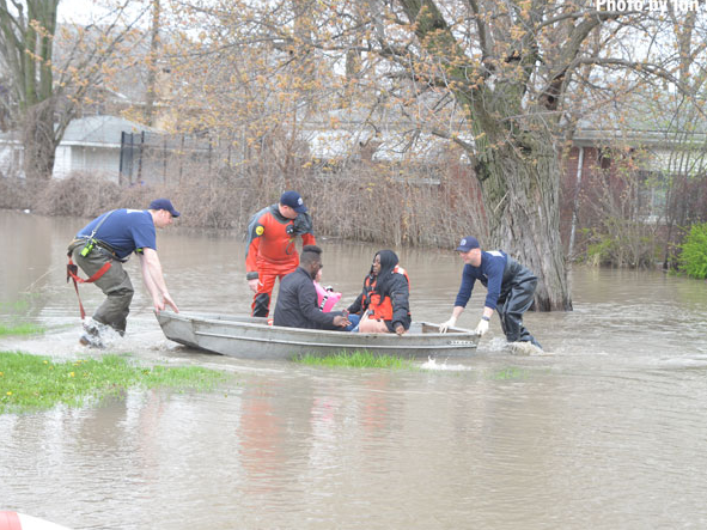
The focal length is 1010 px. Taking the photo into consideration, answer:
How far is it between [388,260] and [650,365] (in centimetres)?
326

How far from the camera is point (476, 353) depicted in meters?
12.3

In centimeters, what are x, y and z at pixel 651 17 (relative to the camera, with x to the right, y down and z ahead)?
(429, -357, 1470)

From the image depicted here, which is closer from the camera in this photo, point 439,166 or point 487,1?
point 487,1

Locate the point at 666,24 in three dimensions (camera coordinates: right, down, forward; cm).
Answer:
(466, -358, 1520)

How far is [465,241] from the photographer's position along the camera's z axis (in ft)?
38.4

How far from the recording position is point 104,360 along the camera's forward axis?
1021 centimetres

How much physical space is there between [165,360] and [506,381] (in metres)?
3.60

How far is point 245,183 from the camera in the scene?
3481 centimetres

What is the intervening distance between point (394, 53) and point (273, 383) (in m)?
6.76

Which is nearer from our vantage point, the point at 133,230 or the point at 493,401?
the point at 493,401

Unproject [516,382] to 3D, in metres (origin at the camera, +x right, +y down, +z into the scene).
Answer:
(1.63, 1.17, 10.15)

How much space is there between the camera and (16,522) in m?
3.49

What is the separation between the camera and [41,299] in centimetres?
1625

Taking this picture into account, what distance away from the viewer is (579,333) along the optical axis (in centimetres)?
1448

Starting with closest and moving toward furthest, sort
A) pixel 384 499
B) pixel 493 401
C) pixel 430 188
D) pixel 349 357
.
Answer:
pixel 384 499
pixel 493 401
pixel 349 357
pixel 430 188

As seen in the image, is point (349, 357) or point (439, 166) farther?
point (439, 166)

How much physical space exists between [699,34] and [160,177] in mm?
32318

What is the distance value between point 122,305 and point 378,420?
14.7ft

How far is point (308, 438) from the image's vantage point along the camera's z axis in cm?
739

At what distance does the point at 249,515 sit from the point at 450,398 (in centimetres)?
378

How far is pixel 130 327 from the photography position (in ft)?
44.7

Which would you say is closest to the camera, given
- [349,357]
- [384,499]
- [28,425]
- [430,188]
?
[384,499]
